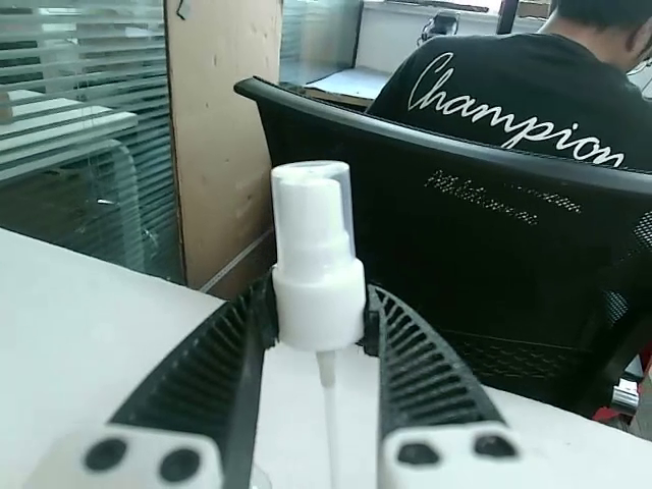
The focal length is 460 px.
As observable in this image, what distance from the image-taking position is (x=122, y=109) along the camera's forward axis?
3.085 feet

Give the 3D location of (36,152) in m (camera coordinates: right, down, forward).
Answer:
(-0.529, -0.163, 0.809)

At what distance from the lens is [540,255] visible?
460 millimetres

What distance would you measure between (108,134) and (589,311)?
2.943 ft

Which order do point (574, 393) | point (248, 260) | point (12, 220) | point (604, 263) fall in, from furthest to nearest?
point (248, 260), point (12, 220), point (574, 393), point (604, 263)

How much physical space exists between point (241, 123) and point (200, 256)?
1.197 ft

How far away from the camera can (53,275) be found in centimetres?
52.2

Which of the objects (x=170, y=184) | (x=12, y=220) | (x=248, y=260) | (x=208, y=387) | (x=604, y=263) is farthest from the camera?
(x=248, y=260)

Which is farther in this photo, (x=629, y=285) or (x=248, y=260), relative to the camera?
(x=248, y=260)

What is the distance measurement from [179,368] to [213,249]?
3.884 ft

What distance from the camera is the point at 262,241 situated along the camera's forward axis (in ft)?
4.792

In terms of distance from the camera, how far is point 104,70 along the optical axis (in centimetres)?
88.4

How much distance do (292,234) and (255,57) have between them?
1.171 meters

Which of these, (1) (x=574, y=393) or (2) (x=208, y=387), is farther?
(1) (x=574, y=393)

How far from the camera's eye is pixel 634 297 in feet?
1.540

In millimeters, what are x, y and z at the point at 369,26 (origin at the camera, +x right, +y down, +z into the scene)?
(136, -921, 1947)

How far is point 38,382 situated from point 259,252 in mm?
1089

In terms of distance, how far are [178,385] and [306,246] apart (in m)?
0.049

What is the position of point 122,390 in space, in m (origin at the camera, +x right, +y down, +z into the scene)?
(-0.175, 0.119, 0.376)

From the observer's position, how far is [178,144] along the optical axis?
101.1cm

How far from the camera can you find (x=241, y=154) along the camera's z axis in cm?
124.7

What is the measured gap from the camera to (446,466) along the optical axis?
0.243 feet
